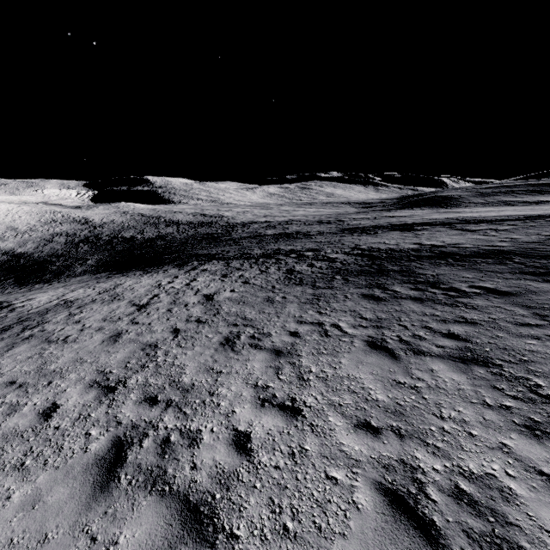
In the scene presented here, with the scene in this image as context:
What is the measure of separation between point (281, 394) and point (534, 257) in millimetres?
14259

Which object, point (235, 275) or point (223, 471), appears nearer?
point (223, 471)

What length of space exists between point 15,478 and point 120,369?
3.11 meters

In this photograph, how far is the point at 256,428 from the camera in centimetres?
457

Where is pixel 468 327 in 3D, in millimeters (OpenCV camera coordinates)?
(5175, 1411, 7344)

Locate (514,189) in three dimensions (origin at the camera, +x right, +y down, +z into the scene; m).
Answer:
(67.01, -23.94, 77.00)

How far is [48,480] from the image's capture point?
388 cm

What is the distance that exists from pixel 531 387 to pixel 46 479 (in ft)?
26.1

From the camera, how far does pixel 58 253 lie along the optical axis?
6322 centimetres

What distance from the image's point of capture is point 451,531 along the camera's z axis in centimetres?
289

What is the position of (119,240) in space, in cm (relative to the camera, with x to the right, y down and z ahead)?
(-3984, -889, 7025)

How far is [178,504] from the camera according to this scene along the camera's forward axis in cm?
341

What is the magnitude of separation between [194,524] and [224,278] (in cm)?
1547

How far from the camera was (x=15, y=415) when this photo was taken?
5.43 meters

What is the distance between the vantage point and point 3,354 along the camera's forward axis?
8.70 metres

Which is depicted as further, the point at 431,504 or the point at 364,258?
the point at 364,258

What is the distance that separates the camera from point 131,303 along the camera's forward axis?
45.8ft

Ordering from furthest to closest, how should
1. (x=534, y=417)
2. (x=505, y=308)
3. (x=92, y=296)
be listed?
(x=92, y=296)
(x=505, y=308)
(x=534, y=417)

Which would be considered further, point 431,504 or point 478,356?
point 478,356

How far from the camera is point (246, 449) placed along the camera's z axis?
417 cm

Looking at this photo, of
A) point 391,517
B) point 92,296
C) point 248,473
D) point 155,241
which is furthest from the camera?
point 155,241

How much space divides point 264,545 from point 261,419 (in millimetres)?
1896

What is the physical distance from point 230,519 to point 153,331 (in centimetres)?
744
